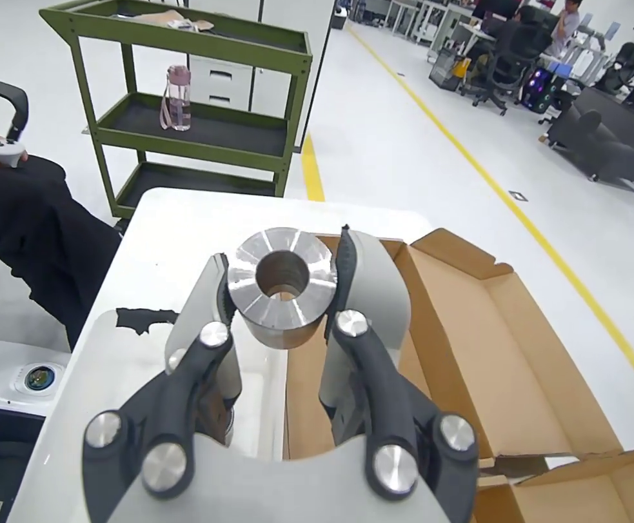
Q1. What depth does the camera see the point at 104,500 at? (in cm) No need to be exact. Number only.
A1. 6

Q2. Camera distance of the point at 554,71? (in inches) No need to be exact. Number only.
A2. 146

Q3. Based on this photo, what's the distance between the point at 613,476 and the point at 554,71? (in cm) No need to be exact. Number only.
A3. 497

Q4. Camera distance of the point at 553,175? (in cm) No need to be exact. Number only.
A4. 263

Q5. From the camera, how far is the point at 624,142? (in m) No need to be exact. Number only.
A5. 2.50

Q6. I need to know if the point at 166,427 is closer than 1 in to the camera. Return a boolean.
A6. False

